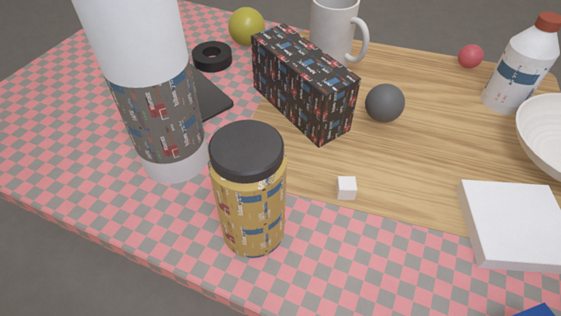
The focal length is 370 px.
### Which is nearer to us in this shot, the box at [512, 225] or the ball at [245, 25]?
box

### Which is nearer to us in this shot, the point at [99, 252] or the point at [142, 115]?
point at [142, 115]

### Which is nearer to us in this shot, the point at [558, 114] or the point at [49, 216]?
point at [49, 216]

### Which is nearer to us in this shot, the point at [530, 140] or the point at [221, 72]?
point at [530, 140]

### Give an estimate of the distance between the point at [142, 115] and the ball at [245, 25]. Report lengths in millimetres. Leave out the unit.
319

